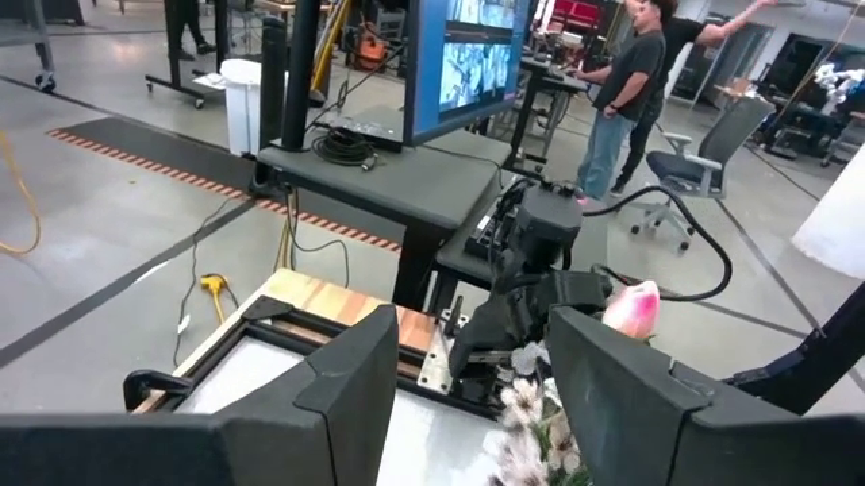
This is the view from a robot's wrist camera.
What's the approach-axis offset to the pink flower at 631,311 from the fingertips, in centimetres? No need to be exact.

About 17 cm.

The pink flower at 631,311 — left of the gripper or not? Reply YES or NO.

NO.

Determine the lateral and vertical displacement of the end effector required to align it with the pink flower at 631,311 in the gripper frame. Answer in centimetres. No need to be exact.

12 cm to the right, then 9 cm down.

